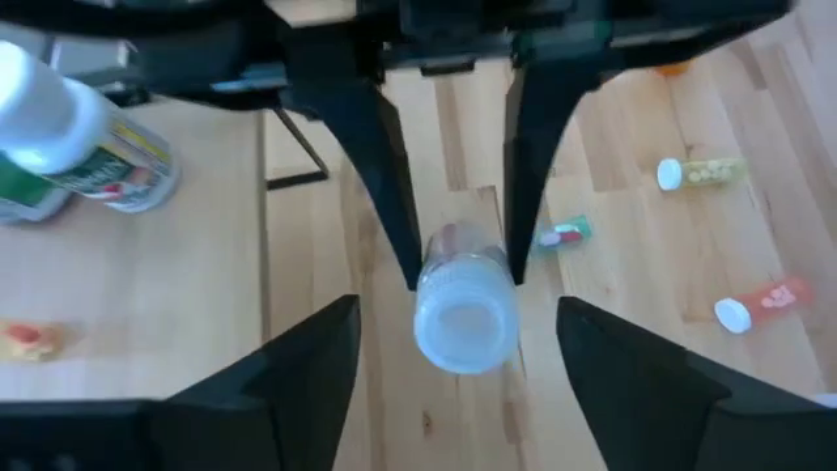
Prompt: Turn the image a quarter turn anticlockwise: which of the small white-capped bottle seen at (71, 138) or the white cap seen at (466, 305) is then nearer the left-hand edge?
Response: the small white-capped bottle

Prompt: To crop this photo so the white cap seen at (466, 305) is cut out but the small white-capped bottle seen at (71, 138) stays in, which side should be trimmed: left or right?
Response: right

Prompt: In standard image coordinates, where y grows downward, which of the small white-capped bottle seen at (71, 138) or the white cap seen at (466, 305) has the larger y value?
Response: the white cap

Prompt: If the only one of the small white-capped bottle seen at (71, 138) and the white cap seen at (466, 305) left unmoved is the one nearest the lens, is the white cap seen at (466, 305) left unmoved?
Response: yes

Prompt: With the camera turned upside down around its lens axis, which side of the small white-capped bottle seen at (71, 138) would the white cap seen at (466, 305) be on, right or left?
Response: left

Prompt: After exchanging the positions of the white cap seen at (466, 305) and the small white-capped bottle seen at (71, 138), would the camera see the small white-capped bottle seen at (71, 138) as the more distant of the two?
Response: no

